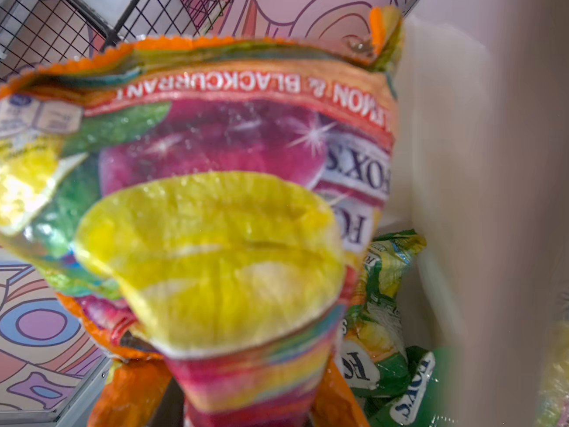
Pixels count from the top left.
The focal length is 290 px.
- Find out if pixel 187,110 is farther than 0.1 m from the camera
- nope
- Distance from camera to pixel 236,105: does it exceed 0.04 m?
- yep
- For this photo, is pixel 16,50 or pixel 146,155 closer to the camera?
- pixel 146,155
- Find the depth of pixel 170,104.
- ~0.057 m
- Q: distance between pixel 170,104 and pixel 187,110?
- ~0.004 m
